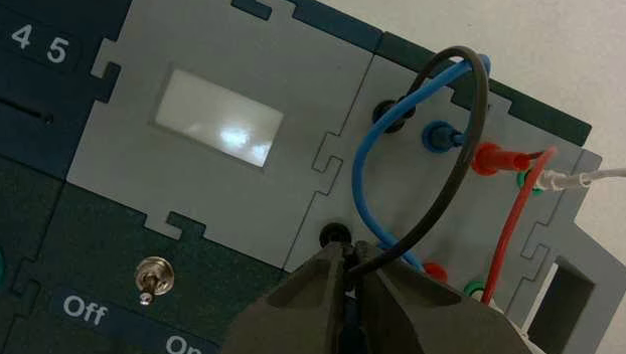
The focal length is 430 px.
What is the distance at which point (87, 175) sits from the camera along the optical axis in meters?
0.179

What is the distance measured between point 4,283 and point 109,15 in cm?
12.1

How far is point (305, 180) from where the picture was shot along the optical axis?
0.589 feet

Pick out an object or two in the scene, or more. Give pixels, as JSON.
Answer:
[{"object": "black wire", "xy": [461, 172]}]

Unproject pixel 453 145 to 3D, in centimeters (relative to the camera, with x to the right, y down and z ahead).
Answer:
(5.8, -1.3, 17.4)

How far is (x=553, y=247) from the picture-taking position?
182 millimetres

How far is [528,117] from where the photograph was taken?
0.178 metres

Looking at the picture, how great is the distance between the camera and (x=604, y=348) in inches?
10.86

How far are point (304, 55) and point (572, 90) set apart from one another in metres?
0.186

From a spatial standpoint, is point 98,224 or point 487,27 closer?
point 98,224

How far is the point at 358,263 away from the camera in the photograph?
0.408ft

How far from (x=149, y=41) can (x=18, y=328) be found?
5.30 inches

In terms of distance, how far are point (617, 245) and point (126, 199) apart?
0.958 ft

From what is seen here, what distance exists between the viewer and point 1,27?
6.81 inches

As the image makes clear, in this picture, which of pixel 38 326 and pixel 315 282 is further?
pixel 38 326

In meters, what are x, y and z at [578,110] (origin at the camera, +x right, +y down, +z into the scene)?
(0.166, -0.042, 0.262)

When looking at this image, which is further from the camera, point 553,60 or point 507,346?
point 553,60

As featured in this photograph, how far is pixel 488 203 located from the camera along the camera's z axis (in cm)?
18.0
